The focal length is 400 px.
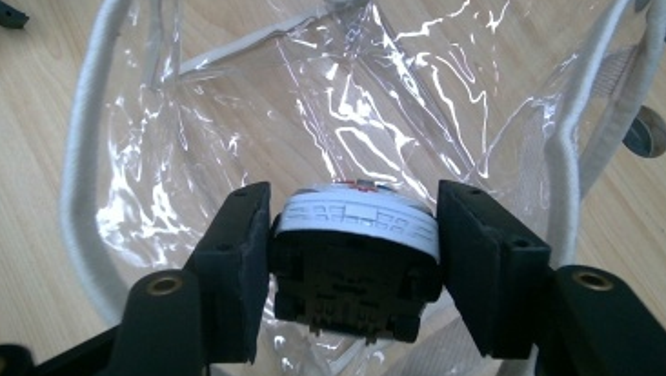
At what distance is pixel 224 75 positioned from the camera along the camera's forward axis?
0.978 feet

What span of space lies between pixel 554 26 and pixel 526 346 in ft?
1.207

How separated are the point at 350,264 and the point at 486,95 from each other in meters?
0.282

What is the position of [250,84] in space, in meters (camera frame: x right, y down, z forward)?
(-0.063, -0.079, 0.299)

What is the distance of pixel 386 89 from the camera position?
1.034 feet

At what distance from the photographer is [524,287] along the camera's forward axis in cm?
7.3

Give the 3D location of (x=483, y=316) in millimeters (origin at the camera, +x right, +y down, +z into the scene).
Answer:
(29, 25, 78)

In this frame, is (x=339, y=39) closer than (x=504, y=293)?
No

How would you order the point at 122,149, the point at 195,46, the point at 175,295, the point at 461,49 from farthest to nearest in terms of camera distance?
the point at 461,49 → the point at 195,46 → the point at 122,149 → the point at 175,295

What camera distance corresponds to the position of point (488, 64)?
33.5 centimetres

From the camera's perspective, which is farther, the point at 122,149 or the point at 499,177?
the point at 499,177

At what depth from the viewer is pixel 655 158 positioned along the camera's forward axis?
1.111 feet

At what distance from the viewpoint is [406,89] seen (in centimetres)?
31.7

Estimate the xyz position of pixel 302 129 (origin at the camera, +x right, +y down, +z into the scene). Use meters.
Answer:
(-0.023, -0.044, 0.297)

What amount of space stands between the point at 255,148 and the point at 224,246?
22.1 centimetres

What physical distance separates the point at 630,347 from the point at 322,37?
0.304 metres

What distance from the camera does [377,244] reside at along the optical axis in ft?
0.293

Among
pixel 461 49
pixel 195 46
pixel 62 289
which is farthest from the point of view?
pixel 461 49

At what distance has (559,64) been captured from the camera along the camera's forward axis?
0.347 meters

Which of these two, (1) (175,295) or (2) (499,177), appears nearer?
(1) (175,295)

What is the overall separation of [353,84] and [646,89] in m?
0.193

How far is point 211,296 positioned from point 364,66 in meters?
0.276

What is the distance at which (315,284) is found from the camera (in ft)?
0.308
